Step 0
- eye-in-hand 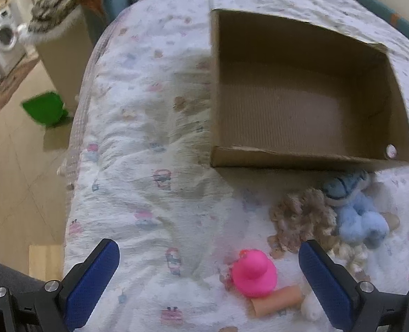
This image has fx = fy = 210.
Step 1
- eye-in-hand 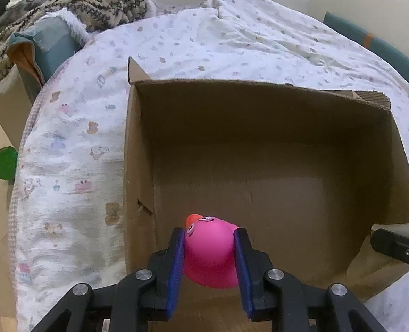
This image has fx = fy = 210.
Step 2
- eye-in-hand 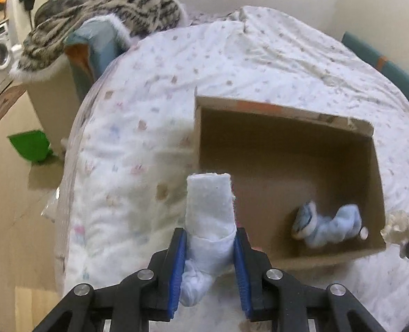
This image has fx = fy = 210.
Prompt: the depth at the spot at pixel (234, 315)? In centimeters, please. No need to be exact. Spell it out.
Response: twenty-two centimetres

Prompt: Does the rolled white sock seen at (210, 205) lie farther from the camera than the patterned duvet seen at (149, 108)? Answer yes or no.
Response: no

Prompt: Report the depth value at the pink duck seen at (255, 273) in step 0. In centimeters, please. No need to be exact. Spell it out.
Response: seventeen centimetres

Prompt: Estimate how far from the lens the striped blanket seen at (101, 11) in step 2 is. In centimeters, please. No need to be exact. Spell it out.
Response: forty-four centimetres

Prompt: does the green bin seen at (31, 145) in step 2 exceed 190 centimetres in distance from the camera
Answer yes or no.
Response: no

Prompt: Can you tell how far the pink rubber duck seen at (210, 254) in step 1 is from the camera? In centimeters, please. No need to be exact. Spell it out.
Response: ten centimetres

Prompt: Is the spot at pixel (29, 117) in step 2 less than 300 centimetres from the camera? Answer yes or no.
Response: yes

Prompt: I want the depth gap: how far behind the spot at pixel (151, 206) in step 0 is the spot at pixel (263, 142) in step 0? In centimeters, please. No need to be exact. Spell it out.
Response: five centimetres

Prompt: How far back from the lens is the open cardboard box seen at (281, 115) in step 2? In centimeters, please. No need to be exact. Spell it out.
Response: twenty-five centimetres

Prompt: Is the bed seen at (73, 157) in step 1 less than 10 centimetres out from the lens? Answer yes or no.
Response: no

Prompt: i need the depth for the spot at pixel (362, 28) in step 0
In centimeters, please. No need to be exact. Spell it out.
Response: sixty-five centimetres

